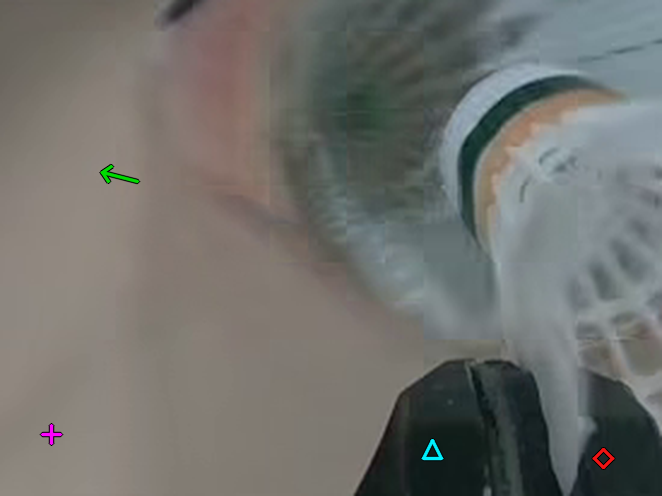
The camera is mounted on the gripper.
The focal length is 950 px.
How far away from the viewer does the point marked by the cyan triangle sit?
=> 71 mm
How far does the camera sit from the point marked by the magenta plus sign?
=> 191 mm
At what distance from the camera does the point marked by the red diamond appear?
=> 68 mm
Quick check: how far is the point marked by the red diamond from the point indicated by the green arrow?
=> 156 mm
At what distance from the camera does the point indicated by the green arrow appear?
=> 205 mm
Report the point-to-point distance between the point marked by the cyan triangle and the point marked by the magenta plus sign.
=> 138 mm
